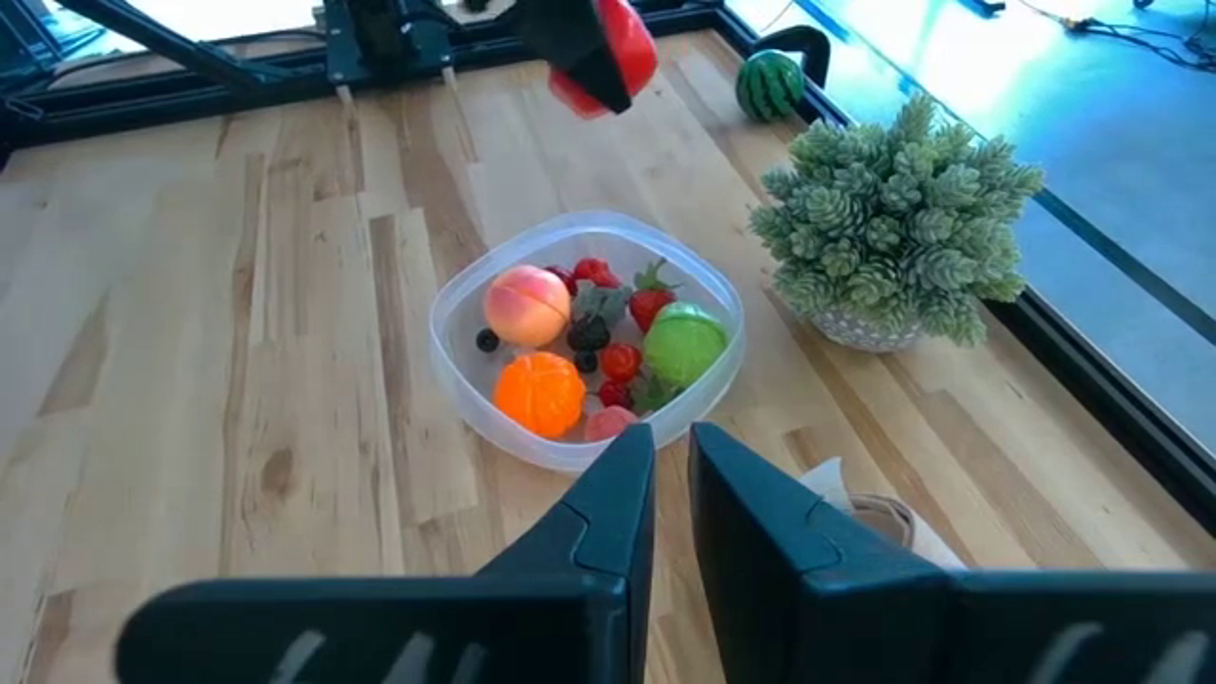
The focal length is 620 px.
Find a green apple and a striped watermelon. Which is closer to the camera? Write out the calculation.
Green apple: at (686, 341), depth ≈ 37.5 cm
Striped watermelon: at (766, 84), depth ≈ 61.9 cm
Depths: 37.5 < 61.9
Closer to the camera: green apple
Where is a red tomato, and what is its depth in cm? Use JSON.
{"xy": [631, 44], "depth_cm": 33.6}
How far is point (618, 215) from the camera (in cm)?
51.7
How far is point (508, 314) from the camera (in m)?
0.405
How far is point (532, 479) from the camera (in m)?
0.368
